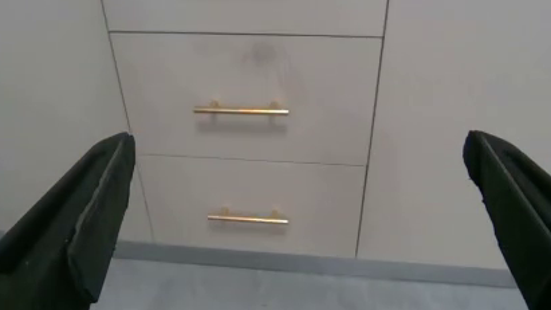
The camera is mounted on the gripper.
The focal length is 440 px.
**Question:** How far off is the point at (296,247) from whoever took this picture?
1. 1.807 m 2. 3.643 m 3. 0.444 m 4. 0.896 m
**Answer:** 4

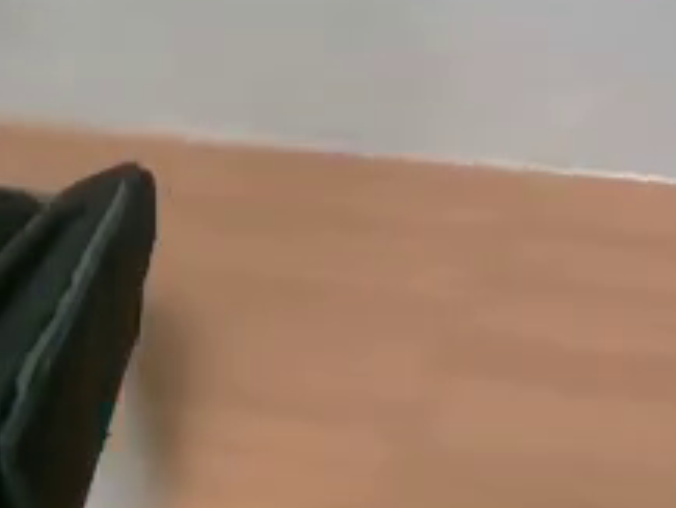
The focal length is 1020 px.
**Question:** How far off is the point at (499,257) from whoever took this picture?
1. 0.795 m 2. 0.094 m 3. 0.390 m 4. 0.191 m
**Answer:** 1

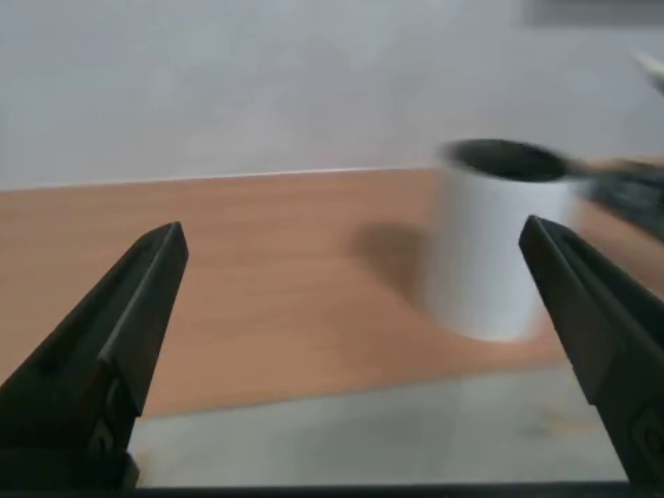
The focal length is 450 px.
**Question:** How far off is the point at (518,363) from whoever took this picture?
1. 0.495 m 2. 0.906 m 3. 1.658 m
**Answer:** 1

